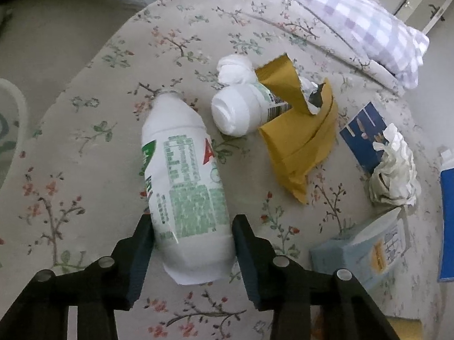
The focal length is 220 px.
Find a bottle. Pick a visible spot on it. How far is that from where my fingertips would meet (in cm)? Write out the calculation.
Where the fingertips would meet: at (195, 221), depth ≈ 13.1 cm
Bottle: at (184, 188), depth ≈ 10.6 cm
Ahead = object depth - fingertip depth = 10.6 - 13.1 = -2.5 cm
Right of the fingertips ≈ -0.5 cm
Down from the fingertips ≈ -2.3 cm
Total distance = √(ahead² + right² + down²) = √((-2.5)² + (-0.5)² + (-2.3)²) = 3.4 cm
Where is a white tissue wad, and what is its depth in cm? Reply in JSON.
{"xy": [234, 68], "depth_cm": 16.8}
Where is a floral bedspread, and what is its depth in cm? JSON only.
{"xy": [76, 195], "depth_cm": 12.2}
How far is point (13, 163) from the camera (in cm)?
12.1
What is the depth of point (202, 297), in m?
0.112
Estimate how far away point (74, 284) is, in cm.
6.3
